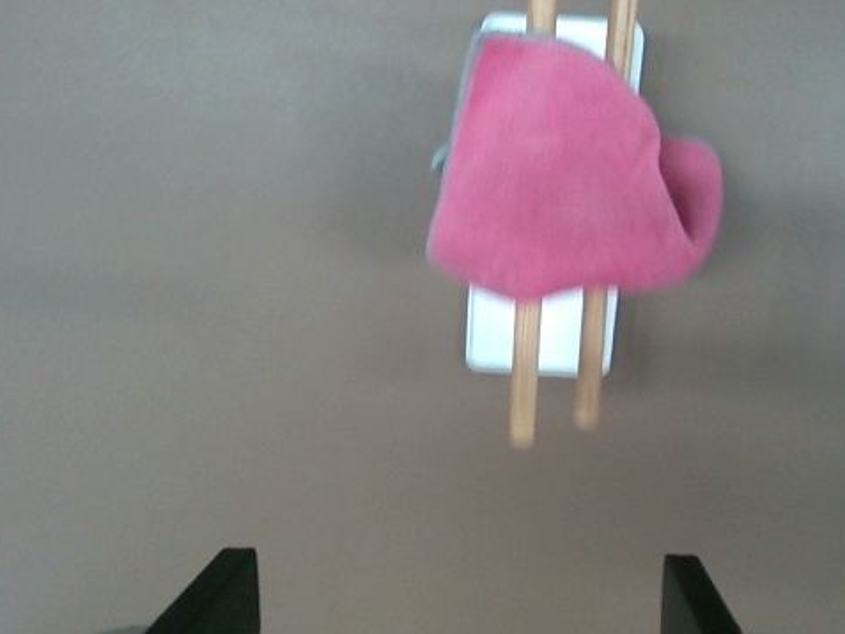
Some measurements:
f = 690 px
Prompt: So is the cloth seen at (564, 174) left of the fingers, or right of them?
Response: right

Prompt: How far must I push the gripper forward so the fingertips line up with the cloth seen at (564, 174)?
Response: 18.8 centimetres

Prompt: Would you say the end effector should go up or down, in its camera view, to point directly at the cloth seen at (564, 174)?
Response: up

